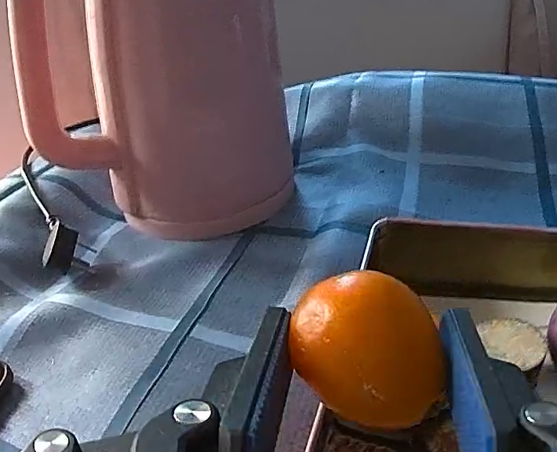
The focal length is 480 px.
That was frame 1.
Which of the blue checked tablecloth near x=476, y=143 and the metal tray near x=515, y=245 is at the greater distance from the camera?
the blue checked tablecloth
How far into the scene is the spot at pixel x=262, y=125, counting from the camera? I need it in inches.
about 12.8 inches
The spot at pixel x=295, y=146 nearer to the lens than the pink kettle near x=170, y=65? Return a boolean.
false
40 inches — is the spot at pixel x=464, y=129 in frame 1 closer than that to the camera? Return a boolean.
true
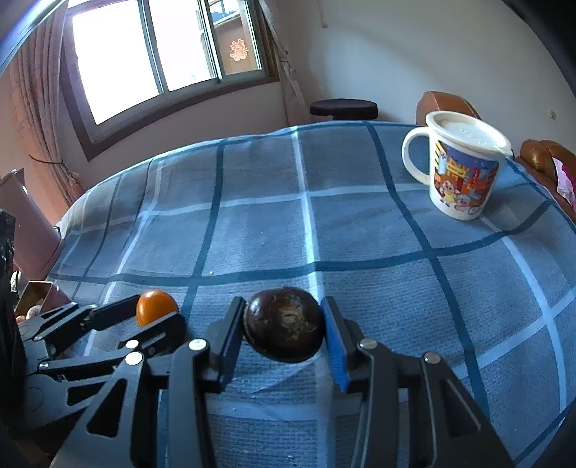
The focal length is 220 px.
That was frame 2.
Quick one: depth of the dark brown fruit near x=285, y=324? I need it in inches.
about 3.8 inches
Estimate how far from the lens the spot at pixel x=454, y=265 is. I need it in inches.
about 5.7 inches
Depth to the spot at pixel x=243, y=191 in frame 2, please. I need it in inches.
about 10.1 inches
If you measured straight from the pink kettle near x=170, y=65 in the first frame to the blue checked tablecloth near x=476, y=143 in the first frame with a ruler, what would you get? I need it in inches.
about 9.6 inches
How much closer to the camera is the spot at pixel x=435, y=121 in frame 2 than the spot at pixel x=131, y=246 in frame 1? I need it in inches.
6.7 inches
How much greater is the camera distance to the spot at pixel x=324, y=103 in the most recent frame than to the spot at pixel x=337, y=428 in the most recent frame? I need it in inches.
about 63.3 inches
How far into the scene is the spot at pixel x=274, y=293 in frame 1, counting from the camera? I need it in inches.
about 10.5 inches
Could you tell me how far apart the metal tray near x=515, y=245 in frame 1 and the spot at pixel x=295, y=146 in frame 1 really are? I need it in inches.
about 9.3 inches
